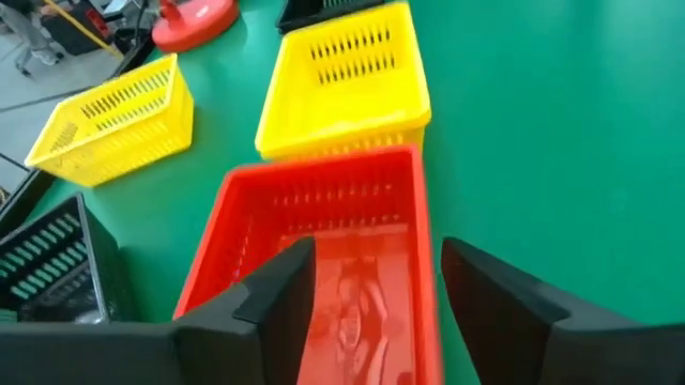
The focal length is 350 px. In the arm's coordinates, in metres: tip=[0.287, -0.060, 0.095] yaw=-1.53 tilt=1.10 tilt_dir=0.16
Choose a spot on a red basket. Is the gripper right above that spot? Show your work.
Red basket: at (348, 199)
Spot straight below the gripper: (412, 358)
Offset right in the picture ≈ -0.025 m
Offset up in the picture ≈ 0.089 m
Picture right, in the arm's axes = (cos(yaw), sin(yaw)) = (cos(-1.53), sin(-1.53)) = (0.041, -0.999)
Picture up, in the arm's axes = (-sin(yaw), cos(yaw)) = (0.999, 0.041)
Move = offset right × picture right + offset up × picture up = -0.025 × (0.041, -0.999) + 0.089 × (0.999, 0.041) = (0.088, 0.029) m
Target = tip + move = (0.287, -0.060) + (0.088, 0.029) = (0.375, -0.031) m
Distance to move = √(0.088² + 0.029²) = 0.093 m
Lined up (within 0.02 m)? 0.093 ≥ 0.02, so no
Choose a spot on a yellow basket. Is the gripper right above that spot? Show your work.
Yellow basket: at (120, 126)
Spot straight below the gripper: (412, 358)
Offset right in the picture ≈ -0.243 m
Offset up in the picture ≈ 0.211 m
Picture right, in the arm's axes = (cos(yaw), sin(yaw)) = (cos(-1.53), sin(-1.53)) = (0.041, -0.999)
Picture up, in the arm's axes = (-sin(yaw), cos(yaw)) = (0.999, 0.041)
Move = offset right × picture right + offset up × picture up = -0.243 × (0.041, -0.999) + 0.211 × (0.999, 0.041) = (0.201, 0.251) m
Target = tip + move = (0.287, -0.060) + (0.201, 0.251) = (0.488, 0.191) m
Distance to move = √(0.201² + 0.251²) = 0.322 m
Lined up (within 0.02 m)? 0.322 ≥ 0.02, so no
